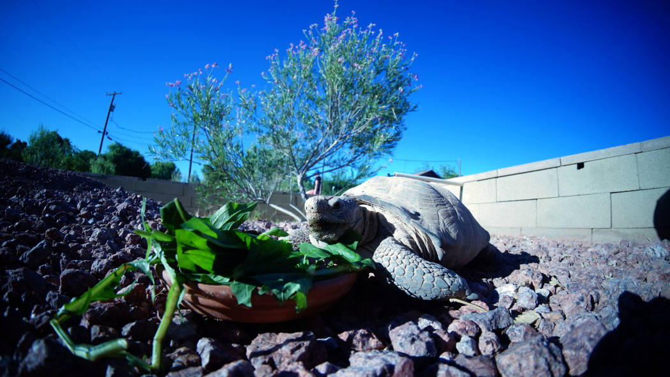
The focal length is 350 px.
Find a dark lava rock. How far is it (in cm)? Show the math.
Pixel: (286, 350)
Edge pixels: (246, 350), (325, 349)
Apparent size = sqrt((325 - 246)^2 + (350 - 349)^2) = 79 px
Real size ≈ 6.9 cm
Distance from the camera = focal length * real size / apparent size = 350 * 6.9 / 79 = 30.6 cm
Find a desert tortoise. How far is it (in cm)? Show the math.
Pixel: (404, 233)
Edge pixels: (311, 197), (472, 258)
Apparent size = sqrt((472 - 311)^2 + (258 - 197)^2) = 172 px
Real size ≈ 26.4 cm
Distance from the camera = focal length * real size / apparent size = 350 * 26.4 / 172 = 53.7 cm
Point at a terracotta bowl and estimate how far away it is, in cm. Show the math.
Pixel: (260, 303)
Edge pixels: (166, 285), (349, 289)
Apparent size = sqrt((349 - 166)^2 + (289 - 285)^2) = 183 px
Real size ≈ 17.3 cm
Distance from the camera = focal length * real size / apparent size = 350 * 17.3 / 183 = 33.1 cm
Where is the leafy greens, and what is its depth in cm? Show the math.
Pixel: (213, 266)
Edge pixels: (50, 322), (358, 236)
Apparent size = sqrt((358 - 50)^2 + (322 - 236)^2) = 320 px
Real size ≈ 29.9 cm
Distance from the camera = focal length * real size / apparent size = 350 * 29.9 / 320 = 32.7 cm
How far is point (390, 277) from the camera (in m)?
0.436
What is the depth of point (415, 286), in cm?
41.8
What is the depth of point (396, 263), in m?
0.439
